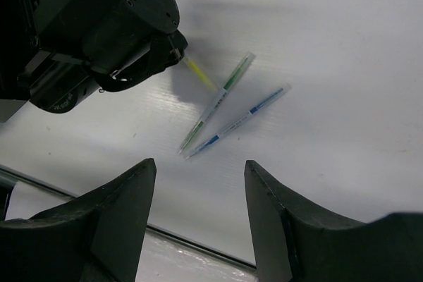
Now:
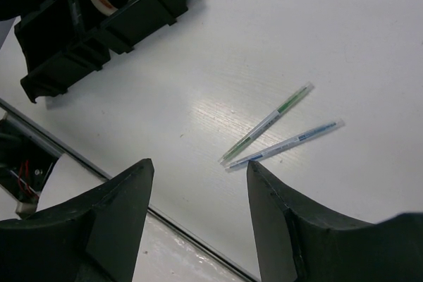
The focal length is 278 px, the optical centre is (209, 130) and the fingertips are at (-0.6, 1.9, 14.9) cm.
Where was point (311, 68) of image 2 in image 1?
[248, 36]
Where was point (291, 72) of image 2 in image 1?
[229, 45]
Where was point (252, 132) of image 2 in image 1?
[203, 116]
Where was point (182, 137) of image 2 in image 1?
[135, 136]
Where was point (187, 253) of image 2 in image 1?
[167, 251]
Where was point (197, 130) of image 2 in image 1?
[149, 126]
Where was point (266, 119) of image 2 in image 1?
[215, 99]
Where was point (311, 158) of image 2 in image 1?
[267, 129]
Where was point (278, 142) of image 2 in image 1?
[231, 120]
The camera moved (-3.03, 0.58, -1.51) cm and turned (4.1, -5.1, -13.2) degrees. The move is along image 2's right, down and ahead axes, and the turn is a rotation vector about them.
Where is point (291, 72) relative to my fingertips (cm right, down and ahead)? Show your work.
Same point in image 1: (229, 45)
Lens distortion: small
Without the rotation = (229, 45) rotated by (-4.1, 5.1, 13.2) degrees = (270, 75)
Shift in x = 270 - 291 = -21 px
Pixels from centre = 270 - 209 = 61 px
Depth = (focal length × move right - pixels from centre × move ahead) / shift = (278 × (-3.03) - 61 × (-1.51)) / (-21) = (-842.34 - (-92.11)) / (-21) = -750.23 / (-21) = 35.7 cm
Right of the camera = (x - centre x) × depth / focal length = (291 - 209) × 35.7 / 278 = 10.5 cm
Down from the camera = (y - centre y) × depth / focal length = (72 - 130) × 35.7 / 278 = -7.4 cm
Offset = (right, down, depth) - fingertips = (10.5, -7.4, 35.7) - (-0.6, 1.9, 14.9) = (11.1, -9.3, 20.8) cm
Between the fingers? no
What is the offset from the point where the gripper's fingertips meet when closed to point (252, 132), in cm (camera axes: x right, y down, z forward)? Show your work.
Same point in image 1: (203, 116)
Lens distortion: small
Without the rotation = (203, 116) rotated by (-4.1, 5.1, 13.2) degrees = (229, 138)
Shift in x = 229 - 252 = -23 px
Pixels from centre = 229 - 209 = 20 px
Depth = (focal length × move right - pixels from centre × move ahead) / shift = (278 × (-3.03) - 20 × (-1.51)) / (-23) = (-842.34 - (-30.2)) / (-23) = -812.14 / (-23) = 35.3 cm
Right of the camera = (x - centre x) × depth / focal length = (252 - 209) × 35.3 / 278 = 5.5 cm
Down from the camera = (y - centre y) × depth / focal length = (132 - 130) × 35.3 / 278 = 0.3 cm
Offset = (right, down, depth) - fingertips = (5.5, 0.3, 35.3) - (-0.6, 1.9, 14.9) = (6.1, -1.6, 20.4) cm
Between the fingers? no
